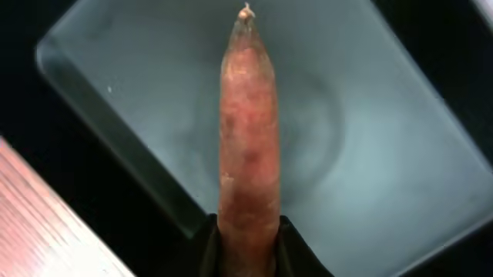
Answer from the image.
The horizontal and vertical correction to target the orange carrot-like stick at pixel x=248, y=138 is 1 mm right and 38 mm up.
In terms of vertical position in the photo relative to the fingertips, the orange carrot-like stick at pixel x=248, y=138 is further up.
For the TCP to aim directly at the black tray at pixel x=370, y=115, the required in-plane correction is 72 mm right and 21 mm up.
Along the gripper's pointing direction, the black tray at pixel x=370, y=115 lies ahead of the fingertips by 66 mm.
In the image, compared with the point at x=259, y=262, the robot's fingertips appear higher.
